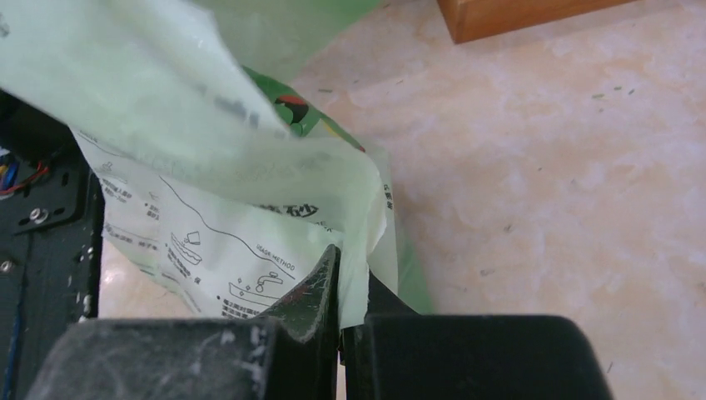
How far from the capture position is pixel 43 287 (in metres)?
0.312

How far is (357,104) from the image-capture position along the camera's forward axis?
1.100 feet

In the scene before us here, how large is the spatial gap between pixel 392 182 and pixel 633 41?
24.7cm

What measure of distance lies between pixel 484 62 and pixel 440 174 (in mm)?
123

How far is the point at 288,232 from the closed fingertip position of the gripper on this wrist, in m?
0.033

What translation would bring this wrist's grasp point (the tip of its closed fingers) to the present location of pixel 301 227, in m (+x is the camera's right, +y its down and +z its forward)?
(-0.020, -0.009, 0.018)

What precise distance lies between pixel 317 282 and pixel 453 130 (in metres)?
0.242

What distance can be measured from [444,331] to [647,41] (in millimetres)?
401

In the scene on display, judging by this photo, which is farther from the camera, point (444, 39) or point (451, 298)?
point (444, 39)

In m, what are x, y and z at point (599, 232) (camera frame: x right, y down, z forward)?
(0.176, 0.021, 0.256)

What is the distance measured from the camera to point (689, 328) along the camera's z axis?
225 millimetres

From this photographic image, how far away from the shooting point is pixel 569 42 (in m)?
0.323

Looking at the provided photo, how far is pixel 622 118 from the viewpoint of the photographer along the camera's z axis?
0.286 m

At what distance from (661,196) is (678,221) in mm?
20

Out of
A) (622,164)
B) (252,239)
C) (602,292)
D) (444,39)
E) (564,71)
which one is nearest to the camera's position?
(252,239)

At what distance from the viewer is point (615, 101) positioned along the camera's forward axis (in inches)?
11.54

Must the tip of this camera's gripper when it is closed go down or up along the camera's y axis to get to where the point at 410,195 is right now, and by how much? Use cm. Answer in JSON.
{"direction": "up", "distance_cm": 2.6}

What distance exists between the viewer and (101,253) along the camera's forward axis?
321 millimetres

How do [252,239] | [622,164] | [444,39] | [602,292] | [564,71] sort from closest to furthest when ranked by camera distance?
[252,239] < [602,292] < [622,164] < [564,71] < [444,39]

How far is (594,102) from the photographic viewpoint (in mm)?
296

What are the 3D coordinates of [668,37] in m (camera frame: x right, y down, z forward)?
(0.273, -0.143, 0.308)

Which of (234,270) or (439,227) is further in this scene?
(439,227)

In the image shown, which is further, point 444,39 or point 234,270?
point 444,39

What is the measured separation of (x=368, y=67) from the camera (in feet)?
1.150

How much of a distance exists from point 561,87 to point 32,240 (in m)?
0.498

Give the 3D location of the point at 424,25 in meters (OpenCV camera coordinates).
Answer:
(0.071, -0.178, 0.360)

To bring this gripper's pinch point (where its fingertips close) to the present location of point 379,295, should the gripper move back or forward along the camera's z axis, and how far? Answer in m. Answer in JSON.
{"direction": "back", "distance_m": 0.057}
